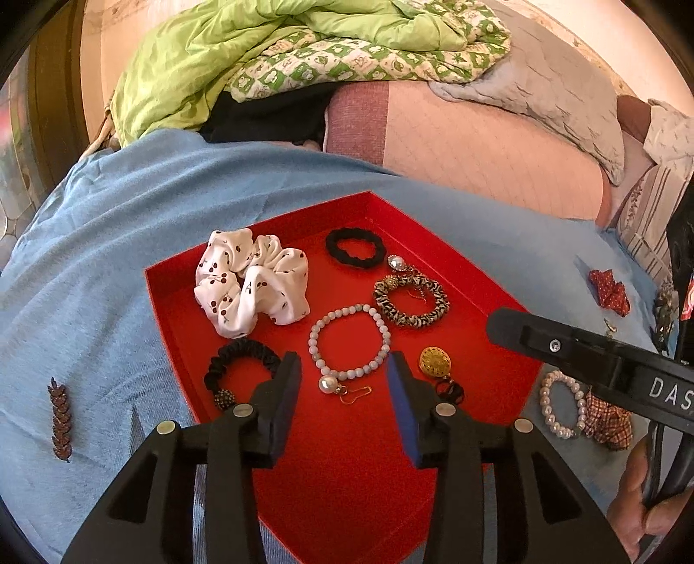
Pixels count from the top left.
Is the surface at column 163, row 284 less than 0.3 metres from the camera? True or false? -> true
What's the depth to the surface at column 291, row 224? -> approximately 0.234 metres
Work out how far the surface at column 291, row 224 is from the surface at column 152, row 438. -> approximately 0.206 metres
Is the surface at column 473, row 114 more distant from the camera than 0.8 metres? True or false? -> false
How far back from the lens is the surface at column 246, row 159? -> approximately 0.328 metres
Given 0.2 metres, is the surface at column 490, row 250 nearer the camera than that? True or false? -> false
What's the range from the camera to the surface at column 152, row 438? -> approximately 0.057 metres
how far is it the surface at column 163, row 284 to the surface at column 246, row 159 -> approximately 0.238 metres
